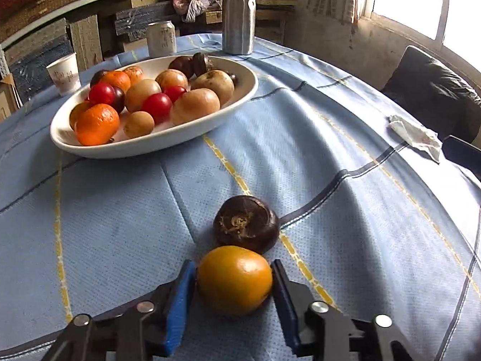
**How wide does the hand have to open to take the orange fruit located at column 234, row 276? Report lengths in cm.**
3.6 cm.

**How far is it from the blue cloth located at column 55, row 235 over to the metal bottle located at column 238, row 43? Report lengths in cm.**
46.8 cm.

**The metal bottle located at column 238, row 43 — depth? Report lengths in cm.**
36.6 cm.

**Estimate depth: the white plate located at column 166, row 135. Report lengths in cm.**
15.0 cm.

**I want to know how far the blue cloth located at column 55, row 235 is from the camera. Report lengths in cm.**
13.6 cm.

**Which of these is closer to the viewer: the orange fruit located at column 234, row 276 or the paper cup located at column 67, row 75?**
The orange fruit.

